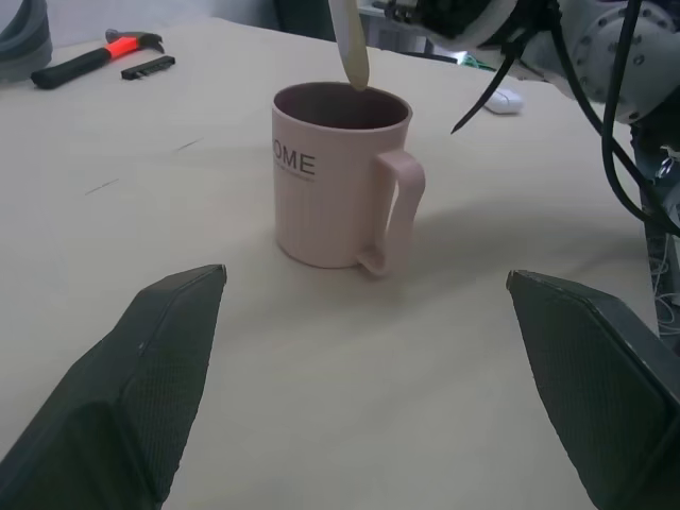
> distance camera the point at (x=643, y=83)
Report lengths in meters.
0.25m or so.
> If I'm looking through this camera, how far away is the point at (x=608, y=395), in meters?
It's 0.07m away.
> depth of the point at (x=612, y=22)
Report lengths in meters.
Roughly 0.24m.
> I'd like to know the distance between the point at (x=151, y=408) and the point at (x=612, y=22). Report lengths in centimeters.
Somewhere around 30cm.
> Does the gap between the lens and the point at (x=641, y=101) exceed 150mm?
yep
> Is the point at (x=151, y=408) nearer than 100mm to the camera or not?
yep
